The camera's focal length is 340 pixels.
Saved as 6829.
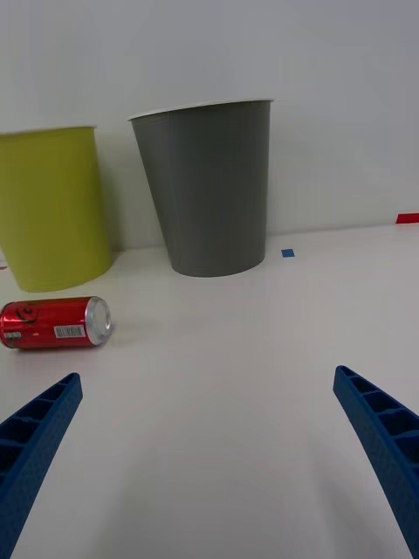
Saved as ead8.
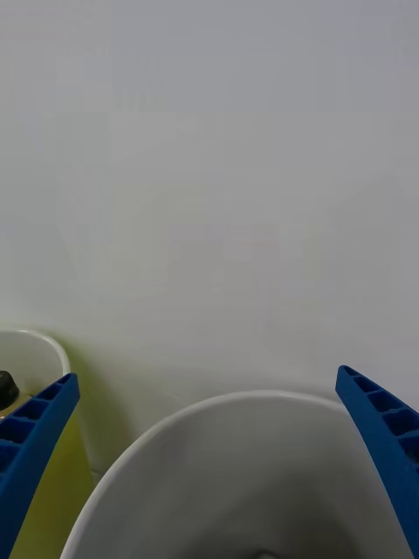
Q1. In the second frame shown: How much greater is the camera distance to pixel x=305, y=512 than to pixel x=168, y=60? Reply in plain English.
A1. Close to 96 mm.

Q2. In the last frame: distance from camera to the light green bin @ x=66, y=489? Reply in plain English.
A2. Roughly 277 mm.

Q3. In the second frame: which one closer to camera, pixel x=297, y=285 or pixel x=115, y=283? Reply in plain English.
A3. Pixel x=297, y=285 is closest.

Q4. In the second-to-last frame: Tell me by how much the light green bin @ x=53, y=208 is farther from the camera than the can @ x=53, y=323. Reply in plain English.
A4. It's 137 mm farther away.

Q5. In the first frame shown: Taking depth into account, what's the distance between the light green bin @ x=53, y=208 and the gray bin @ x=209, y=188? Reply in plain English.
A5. My estimate is 224 mm.

